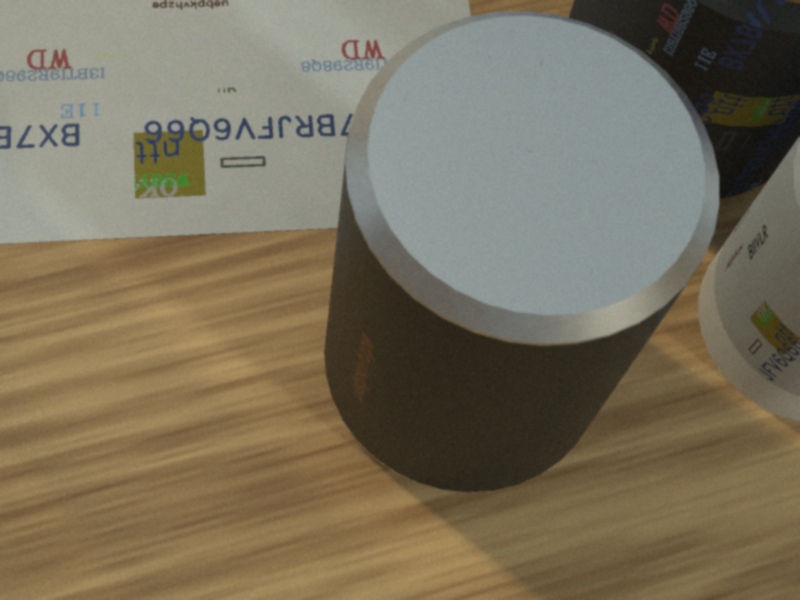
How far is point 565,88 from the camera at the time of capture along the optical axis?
0.881 feet

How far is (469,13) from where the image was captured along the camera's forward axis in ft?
1.34

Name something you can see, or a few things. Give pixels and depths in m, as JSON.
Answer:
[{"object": "can", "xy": [508, 243], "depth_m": 0.253}]

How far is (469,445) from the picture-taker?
1.010 feet

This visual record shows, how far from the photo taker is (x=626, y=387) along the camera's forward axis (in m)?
0.36

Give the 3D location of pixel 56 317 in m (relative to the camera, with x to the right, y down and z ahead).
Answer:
(-0.090, 0.005, 0.356)

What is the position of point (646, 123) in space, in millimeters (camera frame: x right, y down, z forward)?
(49, -35, 267)

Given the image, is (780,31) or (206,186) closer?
(780,31)

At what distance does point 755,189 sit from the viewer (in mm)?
392

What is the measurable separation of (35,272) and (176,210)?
41mm

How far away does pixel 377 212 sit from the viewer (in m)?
0.25

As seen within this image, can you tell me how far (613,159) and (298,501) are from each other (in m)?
0.13

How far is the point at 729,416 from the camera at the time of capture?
1.190 feet

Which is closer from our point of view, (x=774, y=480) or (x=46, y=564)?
(x=46, y=564)

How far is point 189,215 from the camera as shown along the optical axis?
1.219 feet

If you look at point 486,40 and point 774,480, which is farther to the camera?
point 774,480

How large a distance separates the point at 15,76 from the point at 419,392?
17.0 cm
